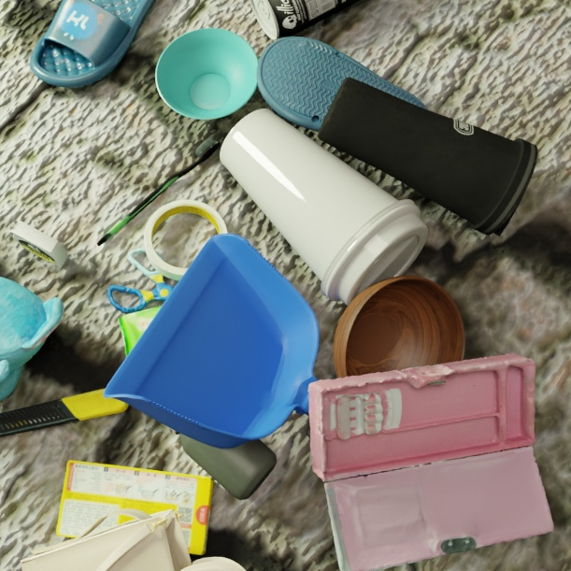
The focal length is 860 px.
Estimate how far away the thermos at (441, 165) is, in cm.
90.4
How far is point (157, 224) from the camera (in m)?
0.951
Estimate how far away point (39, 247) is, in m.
0.952
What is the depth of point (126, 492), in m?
0.859
